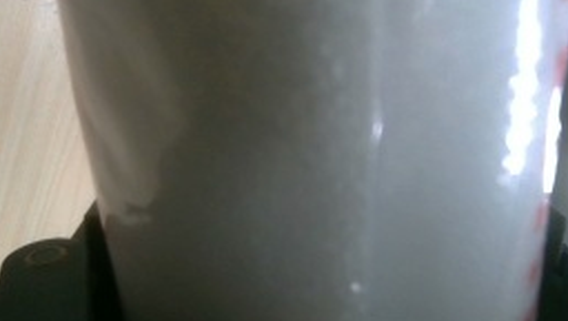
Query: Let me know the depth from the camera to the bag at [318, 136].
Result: Around 5.4 cm.
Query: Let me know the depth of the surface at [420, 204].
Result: Around 5.9 cm.
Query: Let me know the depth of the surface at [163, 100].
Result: Around 5.6 cm.
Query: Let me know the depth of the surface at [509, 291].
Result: Around 6.7 cm.
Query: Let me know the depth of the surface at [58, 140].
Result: Around 25.7 cm.
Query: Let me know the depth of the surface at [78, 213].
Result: Around 30.5 cm.
